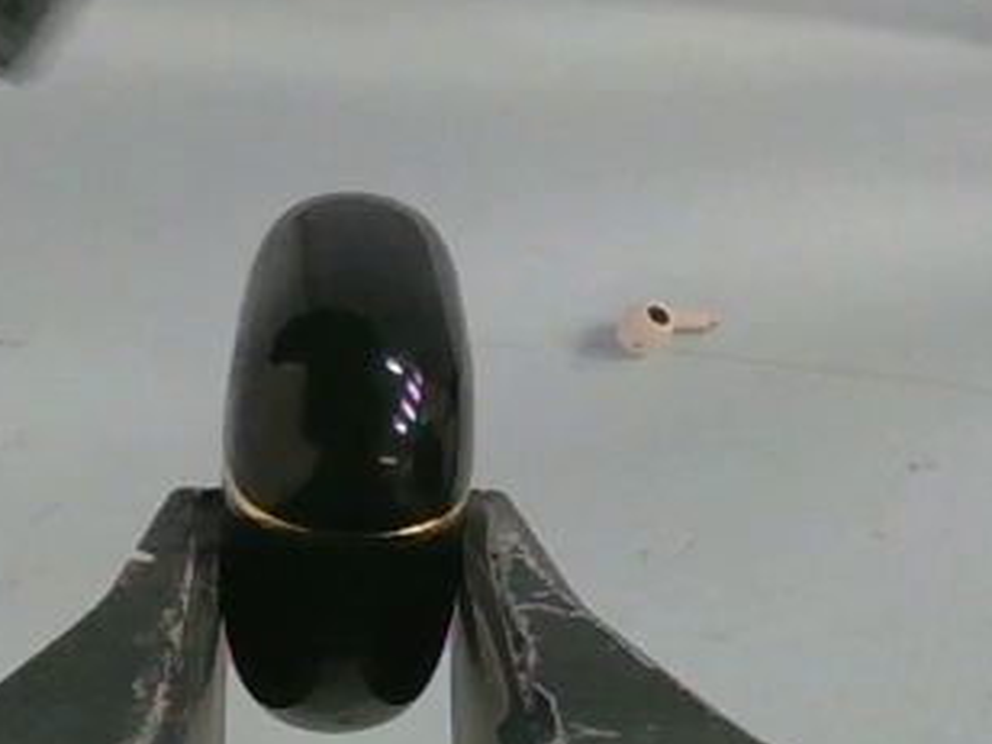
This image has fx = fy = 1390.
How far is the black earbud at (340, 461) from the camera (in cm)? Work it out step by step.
Physical size ≈ 2.2 cm
Edge pixels: (228, 457), (469, 467)
Apparent size = √((469 − 228)² + (467 − 457)²) = 241 px
Depth = focal length × physical size ÷ apparent size = 1390 × 2.2 ÷ 241 = 12.7 cm
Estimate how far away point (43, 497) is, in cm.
41.3
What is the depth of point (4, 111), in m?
0.517
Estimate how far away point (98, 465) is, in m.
0.418
